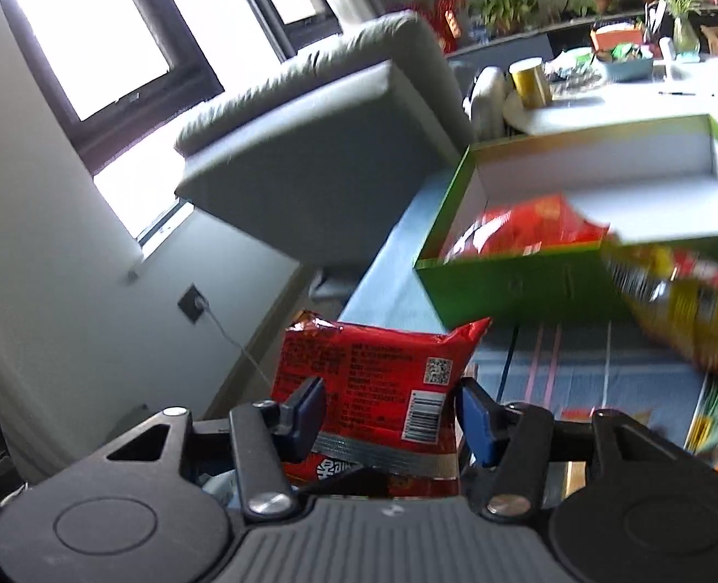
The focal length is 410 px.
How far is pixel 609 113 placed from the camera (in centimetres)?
66.6

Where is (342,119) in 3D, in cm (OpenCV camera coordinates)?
(-2.7, -24.7, 54.9)

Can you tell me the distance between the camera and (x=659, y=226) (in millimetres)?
276

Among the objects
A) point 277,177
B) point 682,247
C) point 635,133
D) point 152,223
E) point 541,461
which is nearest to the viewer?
point 541,461

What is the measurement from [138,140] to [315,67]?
2.543 ft

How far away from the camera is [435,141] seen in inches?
23.74

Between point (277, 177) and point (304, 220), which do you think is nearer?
point (277, 177)

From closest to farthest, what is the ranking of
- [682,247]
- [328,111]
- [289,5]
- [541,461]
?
[541,461] → [682,247] → [328,111] → [289,5]

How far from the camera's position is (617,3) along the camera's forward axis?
1.43 meters

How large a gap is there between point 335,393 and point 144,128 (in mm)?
1274

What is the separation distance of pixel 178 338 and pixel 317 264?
0.44m

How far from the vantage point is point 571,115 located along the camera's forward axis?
0.73 m

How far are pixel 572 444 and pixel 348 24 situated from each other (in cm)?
236.6

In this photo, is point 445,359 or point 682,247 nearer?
point 445,359

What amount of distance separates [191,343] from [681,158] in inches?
45.48

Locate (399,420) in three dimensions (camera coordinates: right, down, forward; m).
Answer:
(0.013, 0.041, 0.125)

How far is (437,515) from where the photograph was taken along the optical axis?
5.4 cm

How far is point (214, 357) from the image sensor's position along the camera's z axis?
1.15 metres

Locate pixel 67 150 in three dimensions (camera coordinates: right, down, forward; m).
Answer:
(-0.740, -0.346, 0.784)

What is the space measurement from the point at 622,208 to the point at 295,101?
507mm

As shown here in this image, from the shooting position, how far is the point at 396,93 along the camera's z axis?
505mm

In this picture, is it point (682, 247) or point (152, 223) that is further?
point (152, 223)

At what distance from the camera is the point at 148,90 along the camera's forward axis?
1070 millimetres
